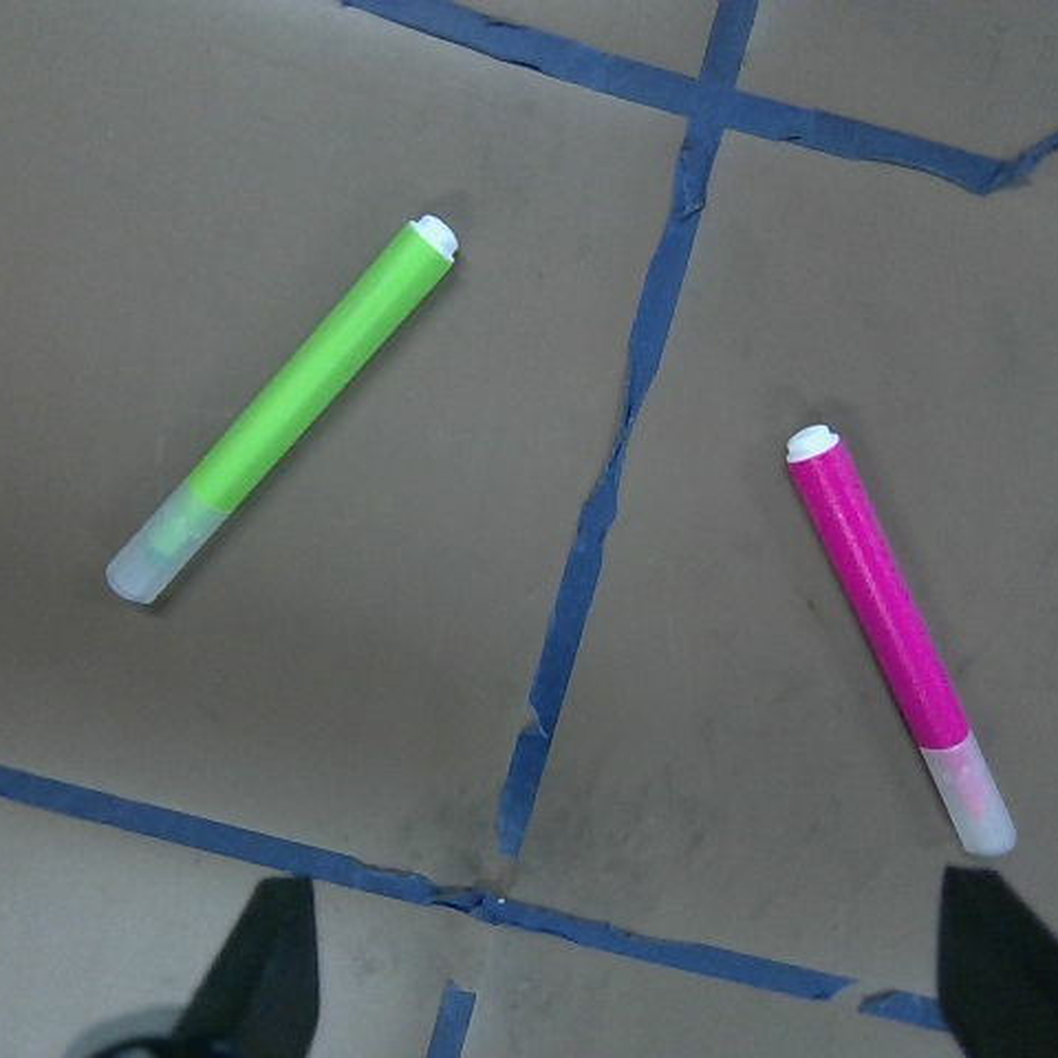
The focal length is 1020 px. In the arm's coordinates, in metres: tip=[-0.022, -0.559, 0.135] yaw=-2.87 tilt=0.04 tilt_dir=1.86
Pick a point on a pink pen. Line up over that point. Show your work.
Pink pen: pixel (823, 472)
Where the gripper would land: (589, 672)
Gap right in the image ~ 0.063 m
Gap up in the image ~ 0.058 m
Image right, in the arm's axes = (cos(yaw), sin(yaw)) = (cos(-2.87), sin(-2.87)) = (-0.963, -0.268)
Image up, in the arm's axes = (-sin(yaw), cos(yaw)) = (0.268, -0.963)
Move = gap right * image right + gap up * image up = 0.063 * (-0.963, -0.268) + 0.058 * (0.268, -0.963) = (-0.045, -0.073) m
Goal = tip + move = (-0.022, -0.559) + (-0.045, -0.073) = (-0.067, -0.632) m
Distance to move = sqrt((-0.045)**2 + (-0.073)**2) = 0.086 m
Already lined up (within 0.02 m)? 0.086 >= 0.02, so no
